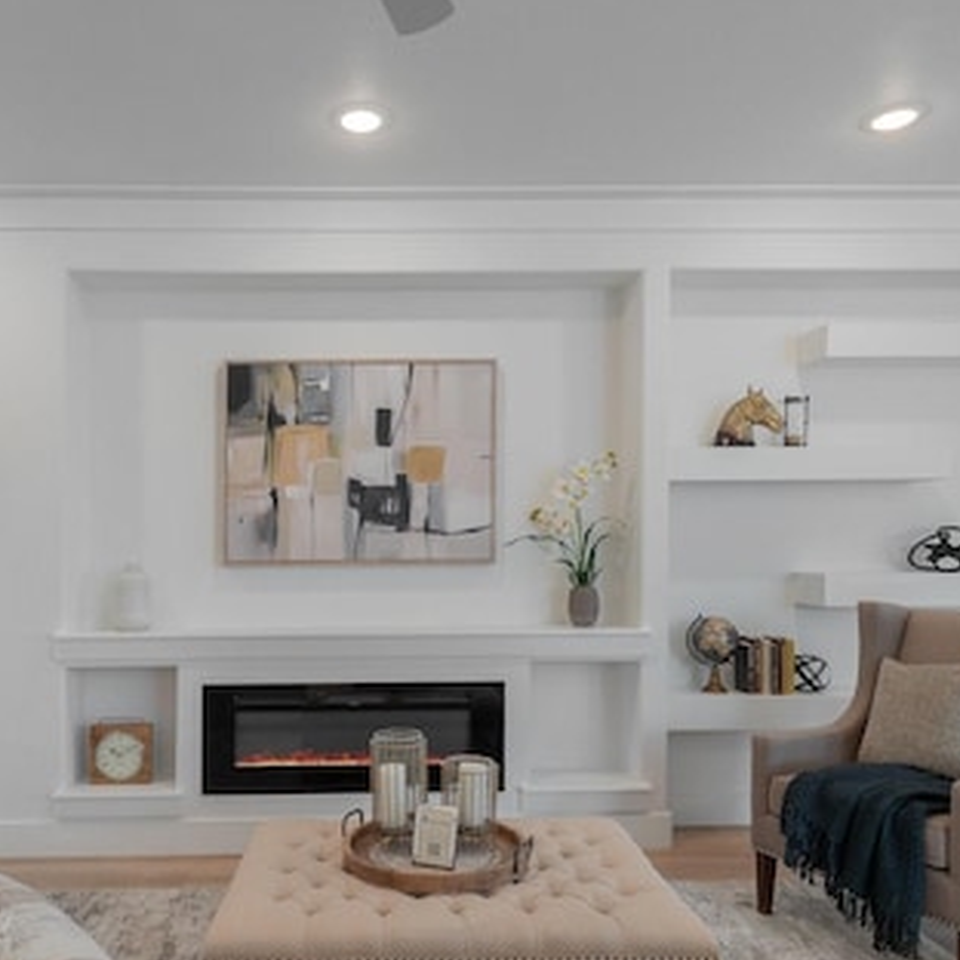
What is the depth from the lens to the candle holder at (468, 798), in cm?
227.0
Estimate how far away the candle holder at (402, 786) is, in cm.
232.1
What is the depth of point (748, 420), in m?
3.661
